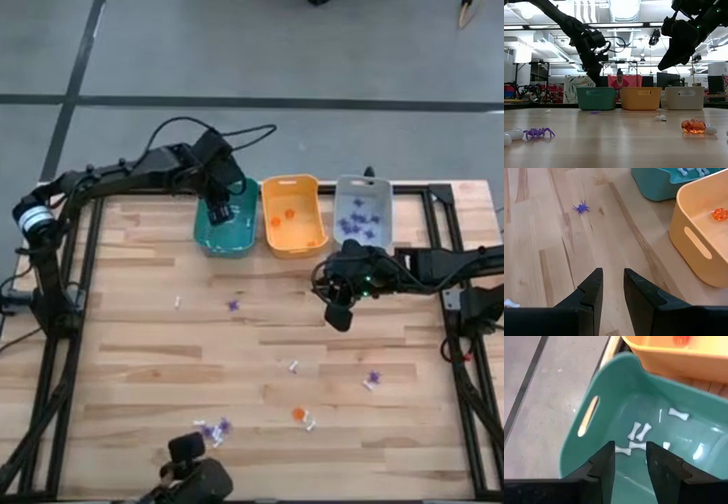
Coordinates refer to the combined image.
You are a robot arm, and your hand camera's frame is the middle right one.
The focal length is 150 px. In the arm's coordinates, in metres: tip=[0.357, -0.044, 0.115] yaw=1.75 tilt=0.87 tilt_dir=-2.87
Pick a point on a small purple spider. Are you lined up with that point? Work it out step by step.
Small purple spider: pixel (580, 207)
Going straight down, the gripper lands at: (617, 305)
Error right in the picture ≈ -0.064 m
Error up in the picture ≈ 0.180 m
Picture right, in the arm's axes = (cos(yaw), sin(yaw)) = (cos(1.75), sin(1.75)) = (-0.178, 0.984)
Picture up, in the arm's axes = (-sin(yaw), cos(yaw)) = (-0.984, -0.178)
Move = error right · picture right + error up · picture up = -0.064 · (-0.178, 0.984) + 0.180 · (-0.984, -0.178) = (-0.166, -0.095) m
Goal = tip + move = (0.357, -0.044) + (-0.166, -0.095) = (0.191, -0.139) m
Length of the move = √((-0.166)² + (-0.095)²) = 0.191 m
Lined up (within 0.02 m)? 0.191 ≥ 0.02, so no
